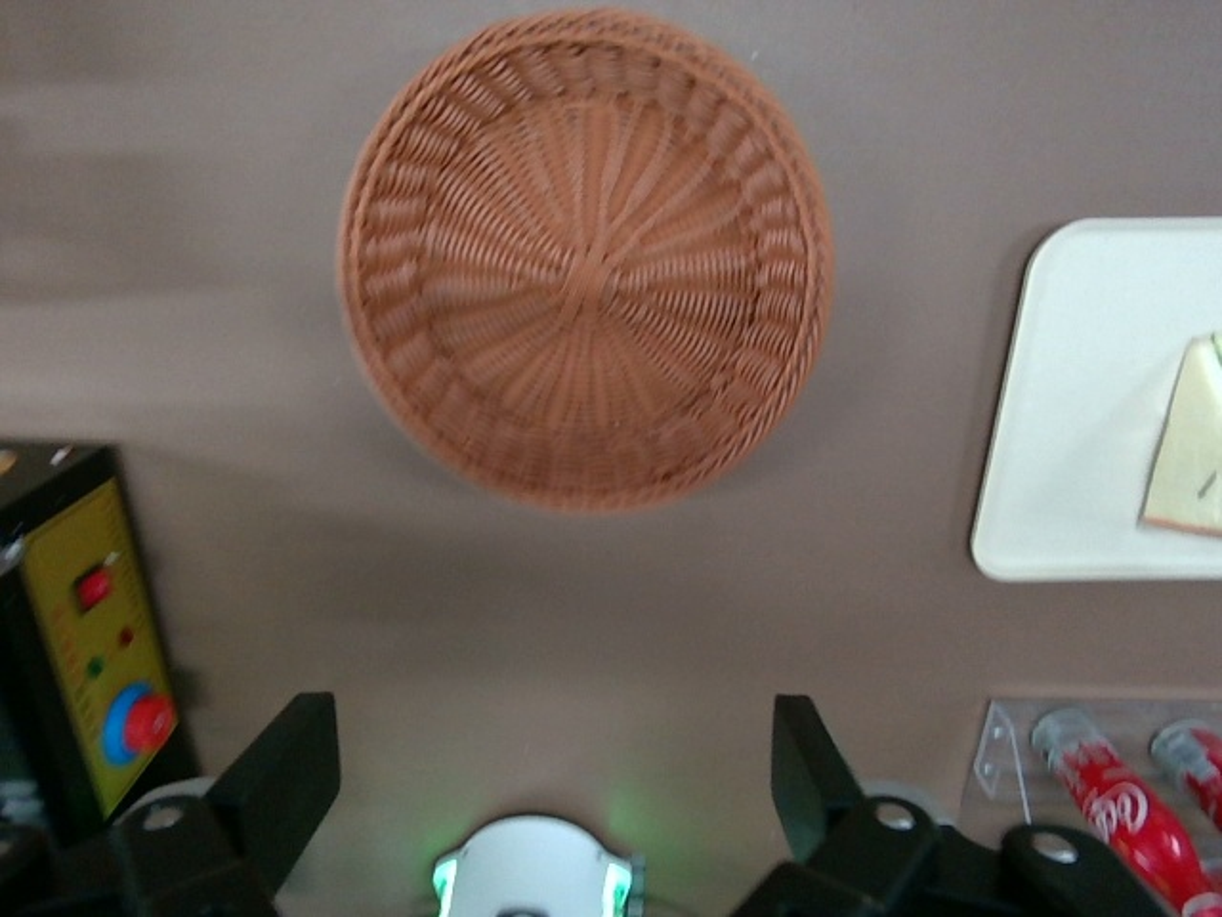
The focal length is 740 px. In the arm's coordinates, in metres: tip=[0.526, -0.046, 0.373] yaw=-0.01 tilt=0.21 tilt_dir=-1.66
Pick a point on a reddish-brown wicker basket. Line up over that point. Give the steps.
Reddish-brown wicker basket: at (587, 237)
Spot straight below the gripper: (602, 347)
Offset right in the picture ≈ -0.009 m
Offset up in the picture ≈ 0.071 m
Picture right, in the arm's axes = (cos(yaw), sin(yaw)) = (cos(-0.01), sin(-0.01)) = (1.000, -0.010)
Picture up, in the arm's axes = (-sin(yaw), cos(yaw)) = (0.010, 1.000)
Move = offset right × picture right + offset up × picture up = -0.009 × (1.000, -0.010) + 0.071 × (0.010, 1.000) = (-0.008, 0.071) m
Goal = tip + move = (0.526, -0.046) + (-0.008, 0.071) = (0.518, 0.025) m
Distance to move = √((-0.008)² + 0.071²) = 0.071 m
Already lined up (within 0.02 m)? 0.071 ≥ 0.02, so no
